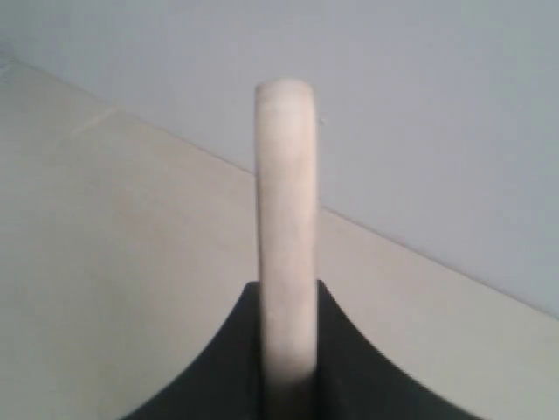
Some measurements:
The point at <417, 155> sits 32.5 centimetres from the camera.
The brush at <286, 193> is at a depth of 7.2 centimetres.
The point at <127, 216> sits 54.3 centimetres from the camera.
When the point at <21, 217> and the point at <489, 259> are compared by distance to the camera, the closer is the point at <489, 259>.
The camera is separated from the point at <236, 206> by 50.8 centimetres.
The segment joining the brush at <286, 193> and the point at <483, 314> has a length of 32.8 centimetres.
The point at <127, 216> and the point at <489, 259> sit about 40.9 centimetres from each other.
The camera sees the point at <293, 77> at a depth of 37.2 centimetres.
